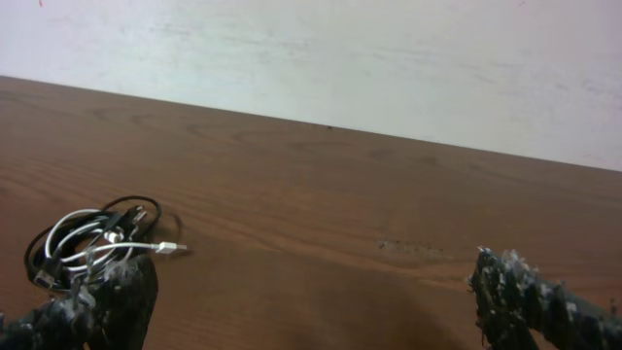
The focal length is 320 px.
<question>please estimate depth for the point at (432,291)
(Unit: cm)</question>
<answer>It's roughly 29.7 cm from the lens.</answer>
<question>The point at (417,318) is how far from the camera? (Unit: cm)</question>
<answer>It's about 27.1 cm away.</answer>
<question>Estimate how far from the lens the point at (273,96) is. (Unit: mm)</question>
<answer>Around 611 mm.</answer>
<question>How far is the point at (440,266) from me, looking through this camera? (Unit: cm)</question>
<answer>32.3 cm from the camera.</answer>
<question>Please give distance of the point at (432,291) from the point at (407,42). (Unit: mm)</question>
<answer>~396 mm</answer>
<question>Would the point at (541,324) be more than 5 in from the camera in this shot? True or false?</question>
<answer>False.</answer>
